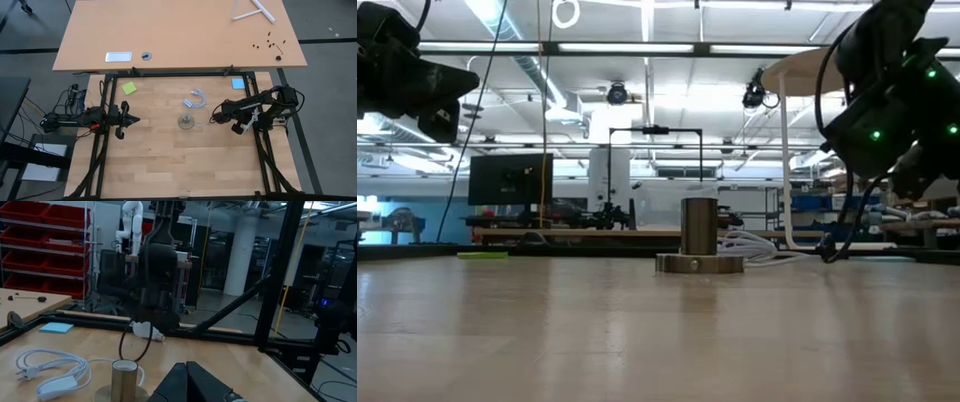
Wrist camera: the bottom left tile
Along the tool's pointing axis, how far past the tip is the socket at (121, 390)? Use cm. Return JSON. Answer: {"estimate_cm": 22.8}
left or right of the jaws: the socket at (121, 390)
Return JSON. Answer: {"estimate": "left"}
